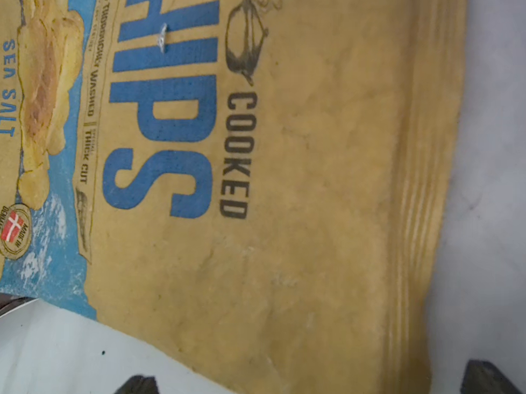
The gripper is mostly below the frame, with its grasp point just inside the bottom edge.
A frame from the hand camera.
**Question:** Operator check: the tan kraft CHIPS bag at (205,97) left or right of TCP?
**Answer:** Left.

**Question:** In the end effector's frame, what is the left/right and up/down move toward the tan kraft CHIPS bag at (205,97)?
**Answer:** Left 28 mm and up 58 mm.

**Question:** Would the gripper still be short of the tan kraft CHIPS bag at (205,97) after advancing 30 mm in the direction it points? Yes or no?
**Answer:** Yes.

